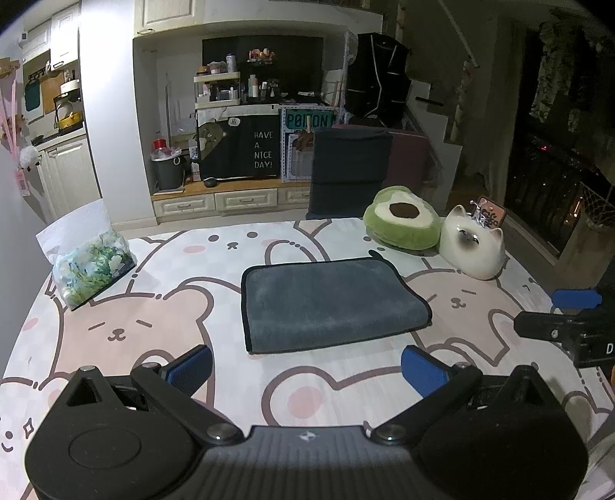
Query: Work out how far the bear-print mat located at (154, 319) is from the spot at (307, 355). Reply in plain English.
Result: The bear-print mat located at (154, 319) and the spot at (307, 355) sit about 264 millimetres from each other.
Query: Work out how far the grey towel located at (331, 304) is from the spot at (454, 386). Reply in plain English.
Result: The grey towel located at (331, 304) and the spot at (454, 386) sit about 390 millimetres from each other.
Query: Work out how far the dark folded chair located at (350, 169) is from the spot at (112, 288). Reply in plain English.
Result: The dark folded chair located at (350, 169) and the spot at (112, 288) sit about 1110 millimetres from each other.
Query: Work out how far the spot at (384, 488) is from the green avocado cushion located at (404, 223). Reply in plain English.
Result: The spot at (384, 488) and the green avocado cushion located at (404, 223) sit about 584 millimetres from each other.
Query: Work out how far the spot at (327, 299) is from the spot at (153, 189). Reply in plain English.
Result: The spot at (327, 299) and the spot at (153, 189) sit about 2068 millimetres from each other.
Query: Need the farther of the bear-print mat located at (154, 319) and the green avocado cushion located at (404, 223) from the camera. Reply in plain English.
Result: Of the bear-print mat located at (154, 319) and the green avocado cushion located at (404, 223), the one farther from the camera is the green avocado cushion.
